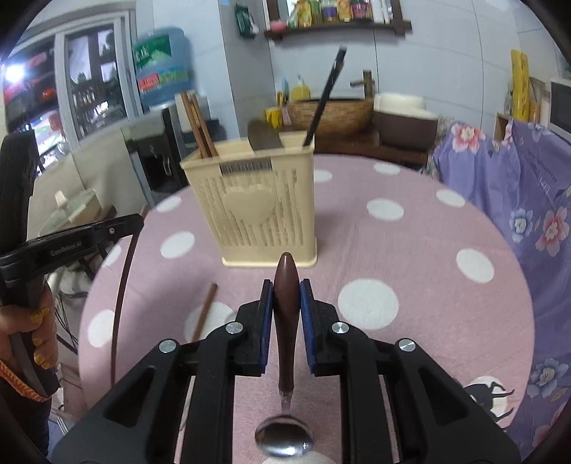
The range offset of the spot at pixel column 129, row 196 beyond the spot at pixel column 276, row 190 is seventy-one centimetres.
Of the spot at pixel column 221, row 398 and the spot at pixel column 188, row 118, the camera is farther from the spot at pixel column 188, row 118.
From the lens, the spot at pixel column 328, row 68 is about ninety-one centimetres away.
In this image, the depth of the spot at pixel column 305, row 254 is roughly twenty-seven centimetres.
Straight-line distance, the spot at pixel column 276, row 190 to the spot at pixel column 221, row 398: nineteen centimetres.
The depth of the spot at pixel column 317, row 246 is thirty-one centimetres.
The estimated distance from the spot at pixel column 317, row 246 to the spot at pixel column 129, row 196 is one hundred eight centimetres.
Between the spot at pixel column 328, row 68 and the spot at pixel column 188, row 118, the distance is one hundred four centimetres.
